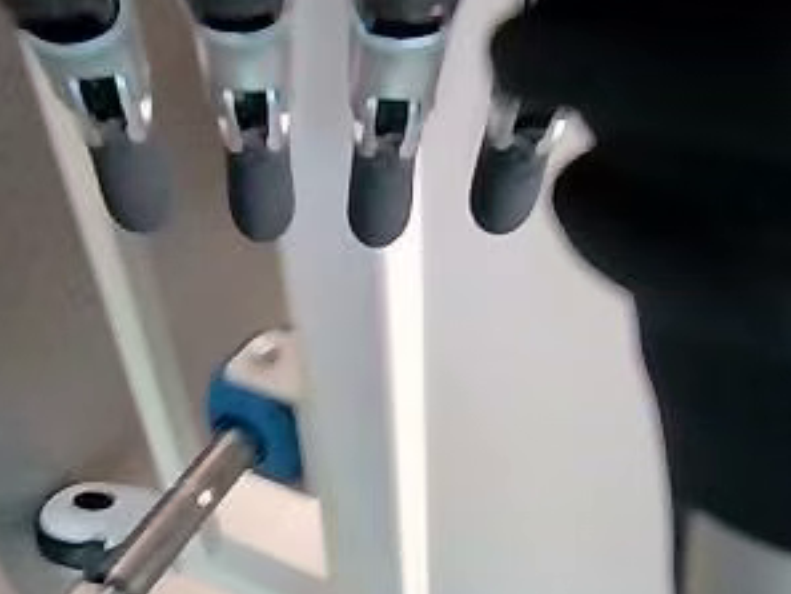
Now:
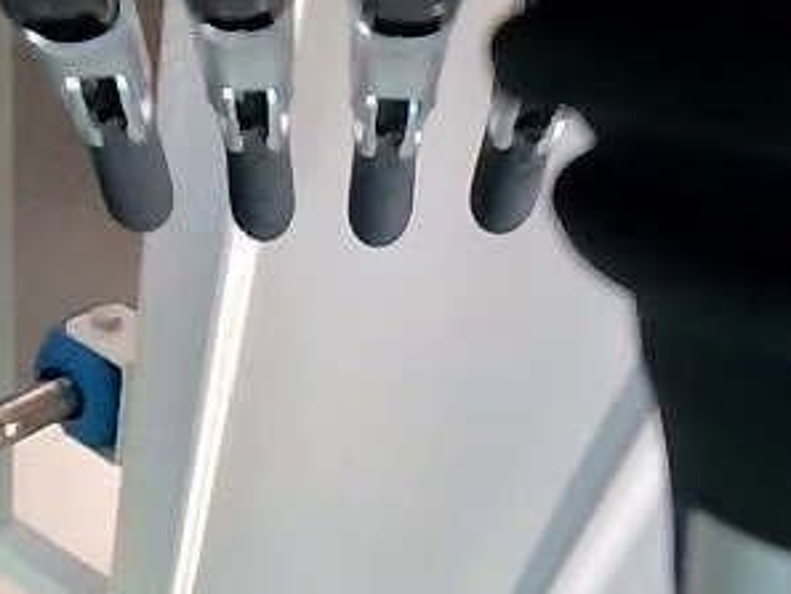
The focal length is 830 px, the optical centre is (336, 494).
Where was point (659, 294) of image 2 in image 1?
on the gripper
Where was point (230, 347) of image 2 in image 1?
[421, 376]
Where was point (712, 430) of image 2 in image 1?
on the gripper
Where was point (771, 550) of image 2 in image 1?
on the gripper
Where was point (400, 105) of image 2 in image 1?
on the gripper
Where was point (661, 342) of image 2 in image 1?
on the gripper
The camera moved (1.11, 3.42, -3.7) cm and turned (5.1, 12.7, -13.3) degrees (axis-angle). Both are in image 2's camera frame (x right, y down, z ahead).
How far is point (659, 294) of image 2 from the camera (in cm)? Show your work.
In image 1: it moves with the camera, so can't triangulate
Depth by eye ≈ 6.0 cm
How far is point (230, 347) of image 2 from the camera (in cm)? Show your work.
In image 1: (421, 376)
Lens distortion: small
Corrected for the turn = (421, 376) rotated by (-5.1, -12.7, 13.3) degrees = (254, 452)
Parallax in y = 452 - 347 = 105 px
Pixels from centre = 452 - 494 = -42 px
Depth = (focal length · move down - pixels from centre · move ahead) / parallax = (830 · 3.42 - (-42) · (-3.7)) / 105 = (2838.6 - 155.4) / 105 = 2683.2 / 105 = 25.6 cm
